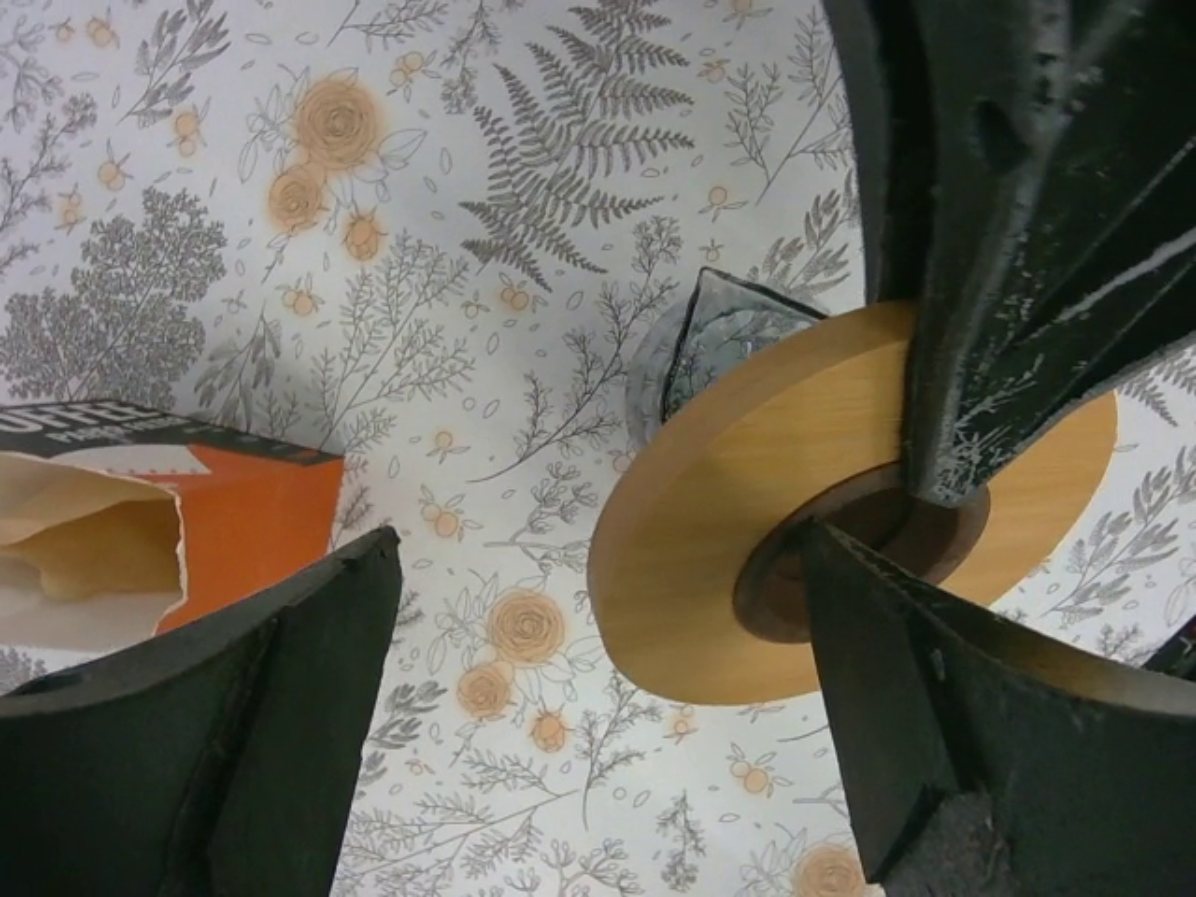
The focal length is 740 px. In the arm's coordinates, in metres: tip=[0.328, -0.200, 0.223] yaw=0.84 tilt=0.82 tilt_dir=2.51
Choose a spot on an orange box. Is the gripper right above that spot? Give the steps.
Orange box: at (146, 518)
Spot straight below the gripper: (599, 547)
Error right in the image ≈ -0.213 m
Error up in the image ≈ -0.015 m (measured parallel to the ground, though from here the point appears above the landing spot)
Image right, in the arm's axes = (cos(yaw), sin(yaw)) = (cos(0.84), sin(0.84)) = (0.667, 0.745)
Image up, in the arm's axes = (-sin(yaw), cos(yaw)) = (-0.745, 0.667)
Move = error right × image right + error up × image up = -0.213 × (0.667, 0.745) + (-0.015) × (-0.745, 0.667) = (-0.131, -0.169) m
New position = tip + move = (0.328, -0.200) + (-0.131, -0.169) = (0.197, -0.369) m
Length of the move = √((-0.131)² + (-0.169)²) = 0.214 m
Lined up (within 0.02 m)? 0.214 ≥ 0.02, so no
